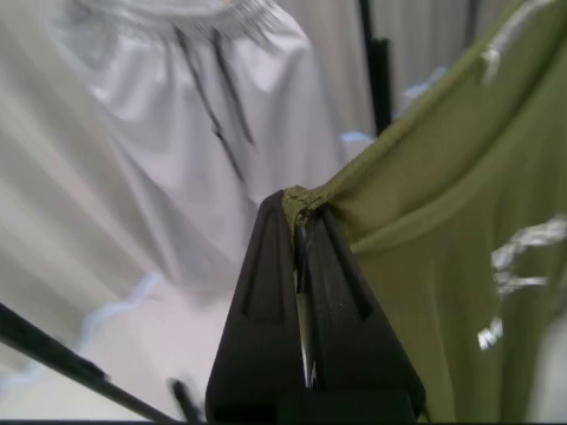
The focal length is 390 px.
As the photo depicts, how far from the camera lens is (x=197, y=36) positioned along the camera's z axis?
41.1cm

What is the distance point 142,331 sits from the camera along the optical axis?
126.0 cm

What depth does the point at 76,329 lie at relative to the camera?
126.4 cm

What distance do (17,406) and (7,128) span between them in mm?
904

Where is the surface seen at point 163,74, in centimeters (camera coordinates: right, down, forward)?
(-14.7, -16.8, 45.7)

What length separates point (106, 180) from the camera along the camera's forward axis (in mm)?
1105

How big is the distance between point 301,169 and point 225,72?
18.5cm

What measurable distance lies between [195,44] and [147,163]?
0.215 m

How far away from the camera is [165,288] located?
135.2 cm

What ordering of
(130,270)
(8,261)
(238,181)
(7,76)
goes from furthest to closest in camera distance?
(130,270) > (8,261) > (7,76) > (238,181)

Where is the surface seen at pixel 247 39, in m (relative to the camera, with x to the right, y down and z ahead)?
(-0.039, -0.182, 0.402)

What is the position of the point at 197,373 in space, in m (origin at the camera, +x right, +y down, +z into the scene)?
(-0.256, 0.480, 1.113)

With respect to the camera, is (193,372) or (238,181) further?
(193,372)

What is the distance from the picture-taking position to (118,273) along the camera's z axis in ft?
4.235

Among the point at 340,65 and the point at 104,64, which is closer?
the point at 104,64

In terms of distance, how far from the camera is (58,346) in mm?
589

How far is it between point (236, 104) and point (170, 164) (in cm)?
15.4

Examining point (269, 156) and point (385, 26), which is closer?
point (269, 156)

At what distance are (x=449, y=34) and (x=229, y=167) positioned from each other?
1545 millimetres

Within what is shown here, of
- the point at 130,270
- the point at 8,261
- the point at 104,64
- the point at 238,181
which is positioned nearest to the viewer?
the point at 104,64

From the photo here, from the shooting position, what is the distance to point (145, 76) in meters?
0.463

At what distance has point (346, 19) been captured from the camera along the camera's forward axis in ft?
4.345

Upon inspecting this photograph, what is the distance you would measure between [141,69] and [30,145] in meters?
0.685
